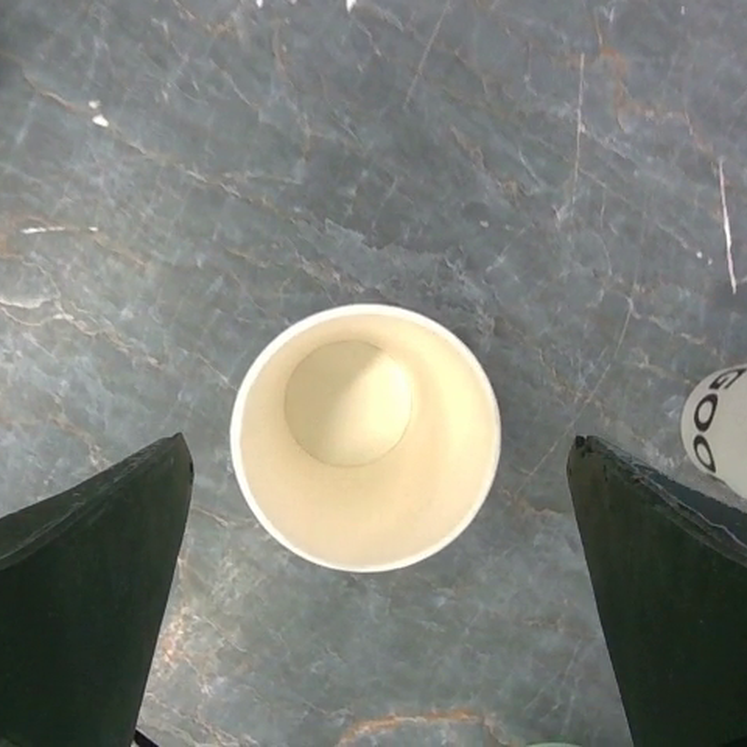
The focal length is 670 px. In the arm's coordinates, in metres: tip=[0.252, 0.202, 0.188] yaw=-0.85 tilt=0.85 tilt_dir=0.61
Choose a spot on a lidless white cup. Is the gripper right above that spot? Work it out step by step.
Lidless white cup: pixel (363, 431)
Where the gripper would land: (337, 395)
Gap right in the picture ≈ 0.012 m
Gap up in the picture ≈ -0.018 m
Picture right, in the arm's axes = (cos(yaw), sin(yaw)) = (cos(-0.85), sin(-0.85)) = (0.660, -0.751)
Picture up, in the arm's axes = (-sin(yaw), cos(yaw)) = (0.751, 0.660)
Move = gap right × picture right + gap up × picture up = 0.012 × (0.660, -0.751) + (-0.018) × (0.751, 0.660) = (-0.006, -0.021) m
Goal = tip + move = (0.252, 0.202) + (-0.006, -0.021) = (0.246, 0.181) m
Length of the move = √((-0.006)² + (-0.021)²) = 0.022 m
Lined up (within 0.02 m)? 0.022 ≥ 0.02, so no
